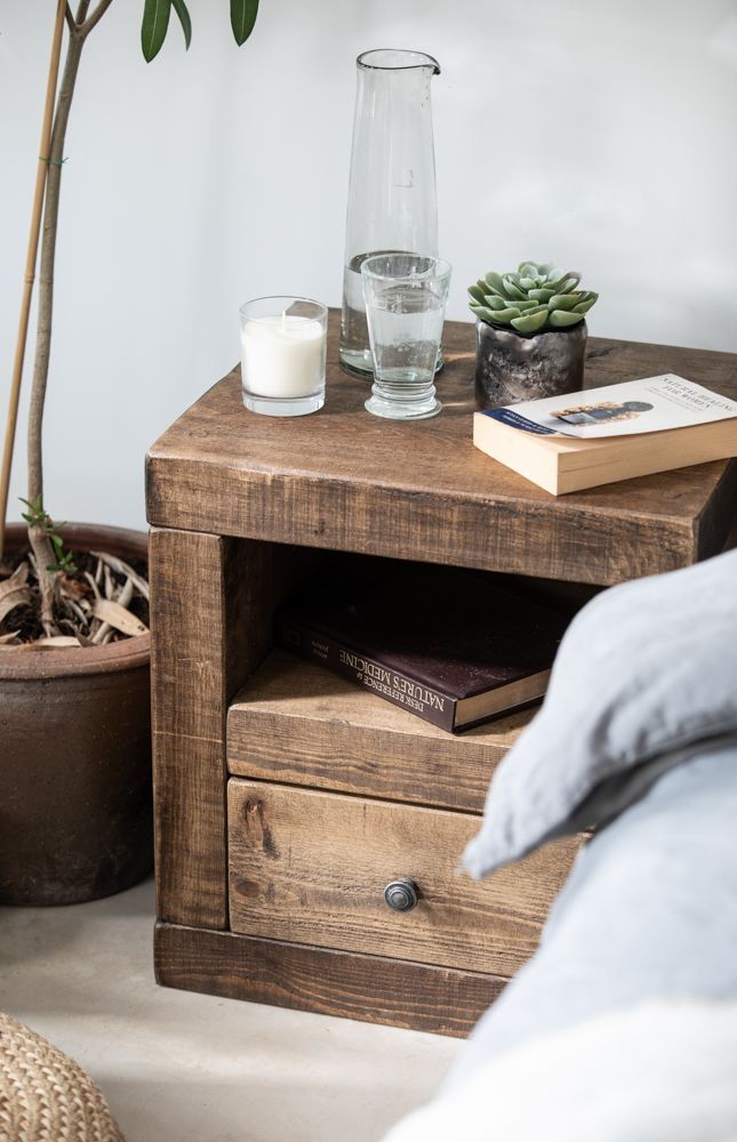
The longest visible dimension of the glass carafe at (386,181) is 0.3 m.
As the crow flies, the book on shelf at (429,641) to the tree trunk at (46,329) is 0.5 m.
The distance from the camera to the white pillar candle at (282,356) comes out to 1.7 m.
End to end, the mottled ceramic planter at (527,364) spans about 0.1 m.
